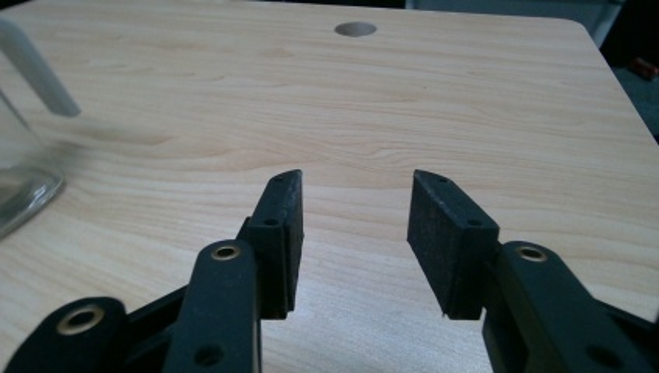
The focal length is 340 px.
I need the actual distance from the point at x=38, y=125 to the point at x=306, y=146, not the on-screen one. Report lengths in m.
0.223
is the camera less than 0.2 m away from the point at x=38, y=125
no
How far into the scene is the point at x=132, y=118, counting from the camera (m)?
0.269
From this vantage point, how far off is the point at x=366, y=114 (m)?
0.260
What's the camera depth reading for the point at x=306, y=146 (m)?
0.233
